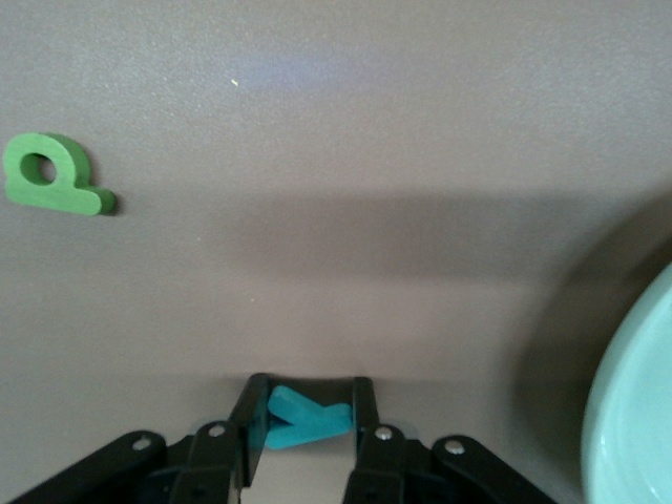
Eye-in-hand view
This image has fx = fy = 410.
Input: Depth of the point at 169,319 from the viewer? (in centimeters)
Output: 15.1
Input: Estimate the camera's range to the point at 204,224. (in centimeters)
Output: 14.3
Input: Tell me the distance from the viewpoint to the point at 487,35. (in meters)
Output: 0.127
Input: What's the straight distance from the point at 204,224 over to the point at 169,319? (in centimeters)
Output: 4.0
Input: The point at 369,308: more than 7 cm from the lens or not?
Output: yes
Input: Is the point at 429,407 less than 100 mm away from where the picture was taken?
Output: no
